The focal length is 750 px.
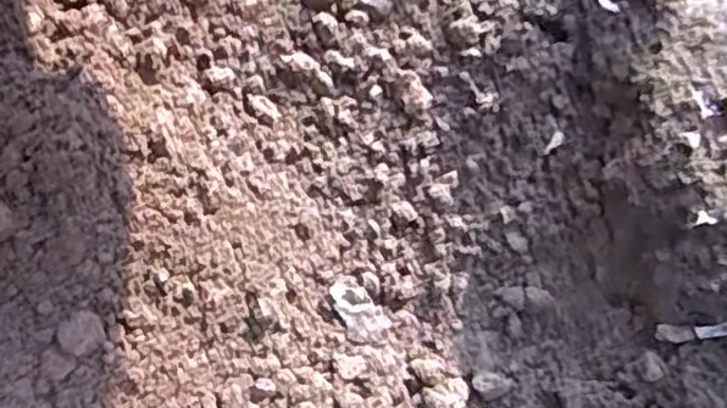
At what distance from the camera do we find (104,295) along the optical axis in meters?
0.323

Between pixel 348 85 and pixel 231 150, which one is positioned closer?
pixel 231 150

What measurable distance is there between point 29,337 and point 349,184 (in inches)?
8.00

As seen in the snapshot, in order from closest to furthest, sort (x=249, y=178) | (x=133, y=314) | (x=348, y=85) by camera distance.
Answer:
1. (x=133, y=314)
2. (x=249, y=178)
3. (x=348, y=85)

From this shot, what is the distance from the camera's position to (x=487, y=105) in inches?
17.90

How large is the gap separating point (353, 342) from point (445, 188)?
0.107 metres

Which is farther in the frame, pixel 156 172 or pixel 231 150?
pixel 231 150

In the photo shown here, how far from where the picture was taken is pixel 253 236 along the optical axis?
38.7 centimetres

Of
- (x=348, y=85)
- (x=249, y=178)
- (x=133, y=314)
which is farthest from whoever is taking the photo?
(x=348, y=85)

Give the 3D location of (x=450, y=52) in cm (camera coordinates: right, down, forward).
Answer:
(4.4, -8.3, 46.0)

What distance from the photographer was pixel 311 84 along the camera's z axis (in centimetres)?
43.8

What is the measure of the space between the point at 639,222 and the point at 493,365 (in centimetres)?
11.0

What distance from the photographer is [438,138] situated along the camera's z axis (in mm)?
460

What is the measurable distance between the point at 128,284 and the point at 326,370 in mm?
120

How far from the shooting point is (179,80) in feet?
1.307

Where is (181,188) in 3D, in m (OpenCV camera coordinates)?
(-0.088, -0.008, 0.354)

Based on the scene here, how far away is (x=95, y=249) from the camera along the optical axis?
319 mm

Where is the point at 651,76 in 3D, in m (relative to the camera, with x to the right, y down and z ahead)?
(0.136, -0.060, 0.418)

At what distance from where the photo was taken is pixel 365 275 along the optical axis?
0.434 m

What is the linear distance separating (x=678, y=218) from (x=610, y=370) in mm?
87

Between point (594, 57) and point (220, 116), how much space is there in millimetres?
199

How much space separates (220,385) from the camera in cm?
35.3
